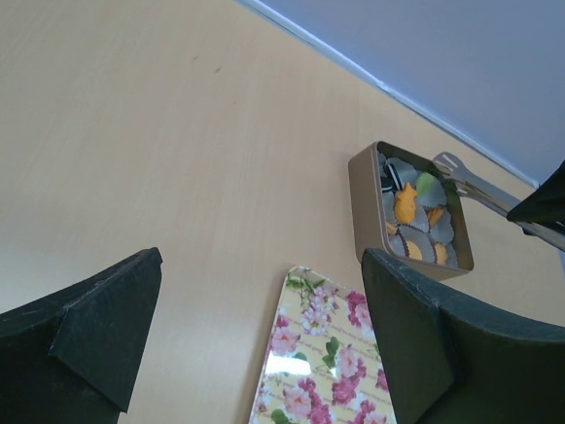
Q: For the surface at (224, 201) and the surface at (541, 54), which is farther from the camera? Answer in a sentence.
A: Between the surface at (224, 201) and the surface at (541, 54), the object deeper in the scene is the surface at (541, 54).
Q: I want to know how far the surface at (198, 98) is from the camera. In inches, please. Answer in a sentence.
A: Measured from the camera, the surface at (198, 98) is 19.2 inches away.
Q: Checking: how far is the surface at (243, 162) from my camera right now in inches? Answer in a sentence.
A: Along the camera's viewing axis, the surface at (243, 162) is 19.3 inches out.
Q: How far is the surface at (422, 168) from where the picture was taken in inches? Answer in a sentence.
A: In this image, the depth of the surface at (422, 168) is roughly 25.0 inches.
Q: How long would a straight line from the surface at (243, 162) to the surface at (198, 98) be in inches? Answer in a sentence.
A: The surface at (243, 162) and the surface at (198, 98) sit about 4.0 inches from each other.
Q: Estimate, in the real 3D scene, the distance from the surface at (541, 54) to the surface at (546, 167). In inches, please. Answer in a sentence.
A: The surface at (546, 167) lies at a distance from the surface at (541, 54) of about 13.9 inches.
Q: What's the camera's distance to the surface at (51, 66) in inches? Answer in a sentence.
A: The surface at (51, 66) has a depth from the camera of 15.8 inches.
